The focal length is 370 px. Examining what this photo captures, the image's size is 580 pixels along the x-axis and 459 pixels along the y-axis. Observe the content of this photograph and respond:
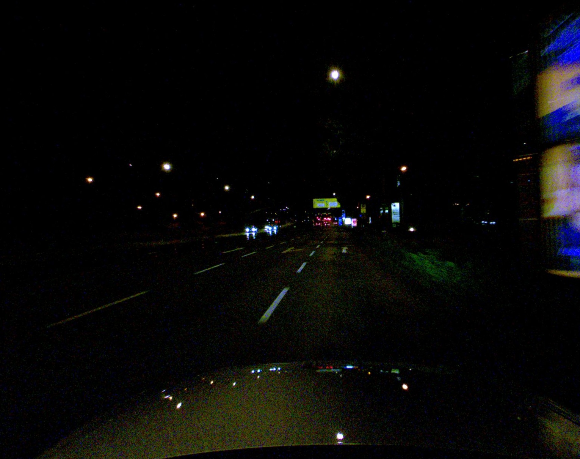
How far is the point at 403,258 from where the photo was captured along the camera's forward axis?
13472mm

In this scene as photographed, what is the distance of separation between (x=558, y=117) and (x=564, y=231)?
1.47 m

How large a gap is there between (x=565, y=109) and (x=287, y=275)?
8.12 meters

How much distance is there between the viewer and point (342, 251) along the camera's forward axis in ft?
66.4

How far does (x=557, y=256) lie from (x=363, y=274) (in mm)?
6544

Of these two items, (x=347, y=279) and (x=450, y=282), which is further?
(x=347, y=279)

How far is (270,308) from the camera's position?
269 inches

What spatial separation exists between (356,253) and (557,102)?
14341mm

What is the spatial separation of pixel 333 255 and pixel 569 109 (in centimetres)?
1363

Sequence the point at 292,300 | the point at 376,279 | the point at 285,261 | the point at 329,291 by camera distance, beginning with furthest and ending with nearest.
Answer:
the point at 285,261 > the point at 376,279 > the point at 329,291 > the point at 292,300

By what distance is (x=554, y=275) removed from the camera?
15.0 feet

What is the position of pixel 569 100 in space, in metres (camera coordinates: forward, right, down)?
(4.39, 3.61, -1.65)

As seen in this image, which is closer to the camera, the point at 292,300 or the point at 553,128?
the point at 553,128

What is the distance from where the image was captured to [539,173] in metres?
4.69

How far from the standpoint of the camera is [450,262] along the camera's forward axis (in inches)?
341

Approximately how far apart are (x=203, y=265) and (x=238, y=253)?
5.98 meters

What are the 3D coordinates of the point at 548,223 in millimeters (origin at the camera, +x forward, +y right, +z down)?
(4635, 3482, -76)

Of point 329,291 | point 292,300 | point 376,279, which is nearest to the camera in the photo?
point 292,300

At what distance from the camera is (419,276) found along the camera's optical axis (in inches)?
365

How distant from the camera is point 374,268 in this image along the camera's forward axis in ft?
40.4

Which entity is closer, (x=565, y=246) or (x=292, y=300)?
(x=565, y=246)

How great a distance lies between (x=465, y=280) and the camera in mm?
7293

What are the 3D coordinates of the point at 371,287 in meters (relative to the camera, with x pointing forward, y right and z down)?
(8.57, 1.93, 1.37)
